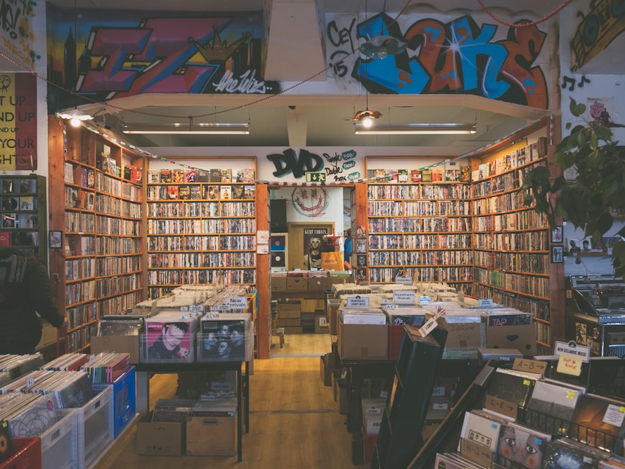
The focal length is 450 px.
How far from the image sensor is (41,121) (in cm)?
465

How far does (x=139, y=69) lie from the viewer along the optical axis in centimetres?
481

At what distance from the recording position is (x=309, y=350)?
22.5 ft

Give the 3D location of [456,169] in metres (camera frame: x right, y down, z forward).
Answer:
(2.38, -1.08, 7.29)

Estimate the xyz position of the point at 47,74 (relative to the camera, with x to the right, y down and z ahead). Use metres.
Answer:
(-2.74, -1.65, 4.71)

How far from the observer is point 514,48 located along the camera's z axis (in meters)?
4.88

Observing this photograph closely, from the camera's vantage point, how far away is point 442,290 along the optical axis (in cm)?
495

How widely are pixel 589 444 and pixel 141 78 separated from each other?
491 cm

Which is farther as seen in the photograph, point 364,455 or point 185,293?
point 185,293

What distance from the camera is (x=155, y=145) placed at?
9730mm

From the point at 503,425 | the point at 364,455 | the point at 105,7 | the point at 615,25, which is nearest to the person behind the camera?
the point at 503,425

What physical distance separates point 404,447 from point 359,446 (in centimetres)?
119

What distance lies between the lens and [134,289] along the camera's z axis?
696 centimetres

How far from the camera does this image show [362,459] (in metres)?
3.27

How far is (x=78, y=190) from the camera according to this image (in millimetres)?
5278

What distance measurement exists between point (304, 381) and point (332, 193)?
6.54 meters

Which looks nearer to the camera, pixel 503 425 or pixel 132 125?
pixel 503 425

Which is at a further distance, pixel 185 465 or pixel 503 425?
pixel 185 465

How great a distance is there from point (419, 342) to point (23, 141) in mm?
4481

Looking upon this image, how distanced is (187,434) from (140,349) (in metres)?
0.78

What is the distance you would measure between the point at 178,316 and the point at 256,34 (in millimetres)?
3161

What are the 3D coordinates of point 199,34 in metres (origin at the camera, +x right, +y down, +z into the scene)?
(-1.22, -2.15, 4.85)

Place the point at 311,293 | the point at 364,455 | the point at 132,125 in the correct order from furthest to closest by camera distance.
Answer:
the point at 311,293 → the point at 132,125 → the point at 364,455
